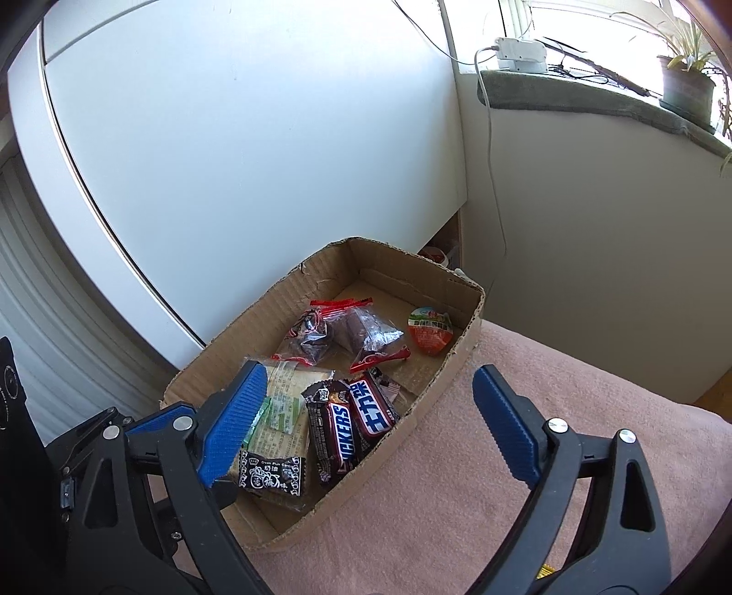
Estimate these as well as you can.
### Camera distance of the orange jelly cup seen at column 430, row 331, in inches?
9.1 in

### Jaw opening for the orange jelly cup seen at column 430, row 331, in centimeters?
3.6 cm

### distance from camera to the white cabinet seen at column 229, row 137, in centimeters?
21.7 cm

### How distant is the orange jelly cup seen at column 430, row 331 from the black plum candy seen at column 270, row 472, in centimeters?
16.6 cm

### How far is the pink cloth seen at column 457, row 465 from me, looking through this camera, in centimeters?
16.7 cm

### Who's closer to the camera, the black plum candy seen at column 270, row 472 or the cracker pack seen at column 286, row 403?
the black plum candy

